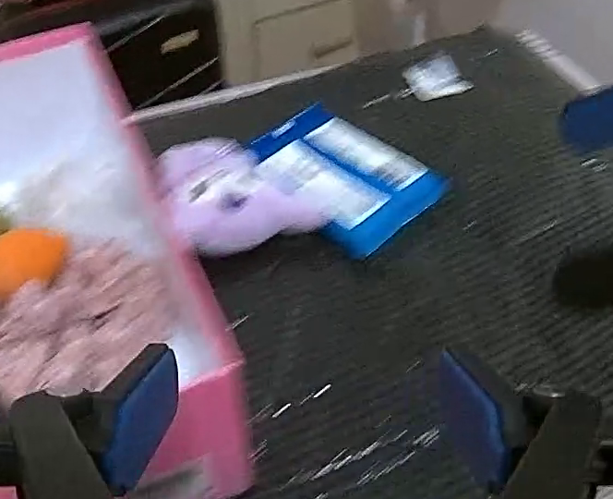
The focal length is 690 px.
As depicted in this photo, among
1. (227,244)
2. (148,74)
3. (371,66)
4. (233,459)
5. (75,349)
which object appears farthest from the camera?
(148,74)

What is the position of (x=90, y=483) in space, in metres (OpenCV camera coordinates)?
(-0.025, 0.028, 0.076)

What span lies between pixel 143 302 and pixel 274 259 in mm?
98

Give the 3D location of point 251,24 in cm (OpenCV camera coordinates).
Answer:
(-11.1, -45.2, 133.8)

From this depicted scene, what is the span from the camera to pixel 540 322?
0.390m

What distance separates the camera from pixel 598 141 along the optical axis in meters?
0.203

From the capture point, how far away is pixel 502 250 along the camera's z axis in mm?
432

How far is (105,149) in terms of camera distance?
0.417 metres

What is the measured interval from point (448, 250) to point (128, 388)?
1.102 feet

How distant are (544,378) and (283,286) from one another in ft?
0.531

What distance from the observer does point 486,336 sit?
385 mm

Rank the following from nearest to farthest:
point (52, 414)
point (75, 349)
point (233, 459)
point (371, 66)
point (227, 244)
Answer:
point (52, 414)
point (233, 459)
point (75, 349)
point (227, 244)
point (371, 66)

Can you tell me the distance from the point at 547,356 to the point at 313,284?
0.477ft

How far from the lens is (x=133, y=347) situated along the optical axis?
1.134 feet

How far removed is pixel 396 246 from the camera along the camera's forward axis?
43.7 centimetres

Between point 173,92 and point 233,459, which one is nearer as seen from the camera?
point 233,459

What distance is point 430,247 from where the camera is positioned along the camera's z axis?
434mm

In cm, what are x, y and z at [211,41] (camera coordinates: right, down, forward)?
(-14.7, -32.3, 103.3)

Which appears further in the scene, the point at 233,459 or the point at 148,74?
the point at 148,74

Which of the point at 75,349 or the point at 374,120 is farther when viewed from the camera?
the point at 374,120

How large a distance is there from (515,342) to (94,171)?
26.2 cm

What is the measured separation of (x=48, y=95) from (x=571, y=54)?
2.872 feet

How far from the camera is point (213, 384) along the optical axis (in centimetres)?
24.1
